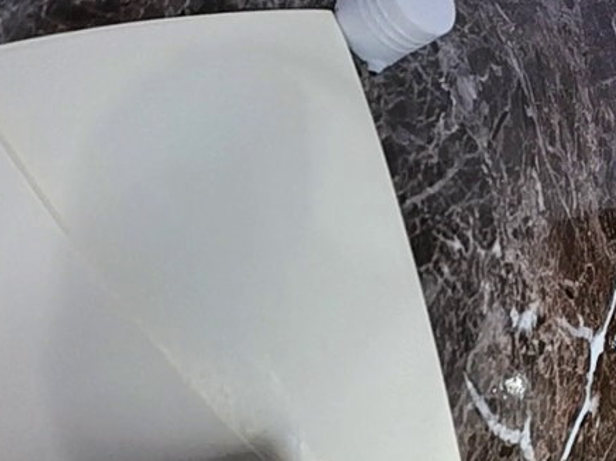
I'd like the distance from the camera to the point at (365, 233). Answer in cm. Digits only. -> 11.6
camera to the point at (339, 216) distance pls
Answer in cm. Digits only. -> 11.2
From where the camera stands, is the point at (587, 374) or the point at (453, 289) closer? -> point at (453, 289)
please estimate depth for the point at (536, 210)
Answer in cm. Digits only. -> 16.3
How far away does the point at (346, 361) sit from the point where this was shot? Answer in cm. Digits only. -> 10.9
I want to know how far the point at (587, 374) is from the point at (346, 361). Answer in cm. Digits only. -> 13.8
